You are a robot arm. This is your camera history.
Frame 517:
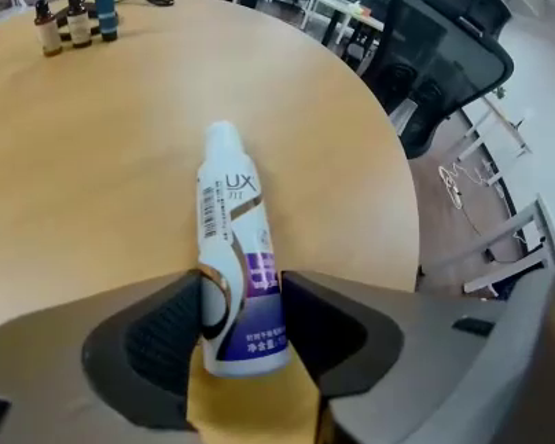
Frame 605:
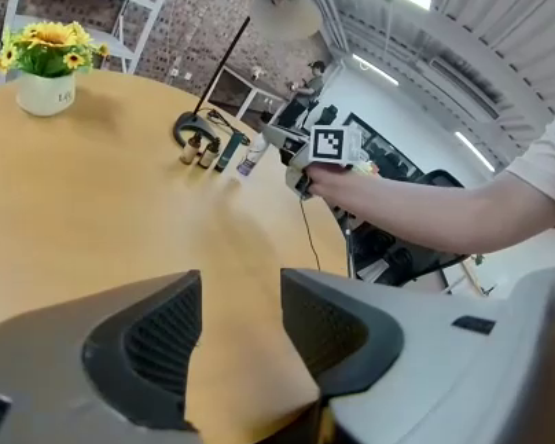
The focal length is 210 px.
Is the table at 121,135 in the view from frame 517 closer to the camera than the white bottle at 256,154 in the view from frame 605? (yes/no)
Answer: Yes
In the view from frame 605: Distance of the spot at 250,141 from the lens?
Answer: 73.0 centimetres
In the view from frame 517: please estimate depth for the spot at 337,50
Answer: 261.5 centimetres
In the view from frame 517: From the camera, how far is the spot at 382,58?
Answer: 63.7 centimetres
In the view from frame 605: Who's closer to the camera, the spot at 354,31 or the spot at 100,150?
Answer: The spot at 100,150
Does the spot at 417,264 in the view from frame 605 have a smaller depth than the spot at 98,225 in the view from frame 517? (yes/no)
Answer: No
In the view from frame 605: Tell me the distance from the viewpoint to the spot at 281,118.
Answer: 340.6 centimetres
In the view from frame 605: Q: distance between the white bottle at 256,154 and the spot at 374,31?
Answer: 464.6 centimetres
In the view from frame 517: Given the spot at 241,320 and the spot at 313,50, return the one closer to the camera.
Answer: The spot at 241,320
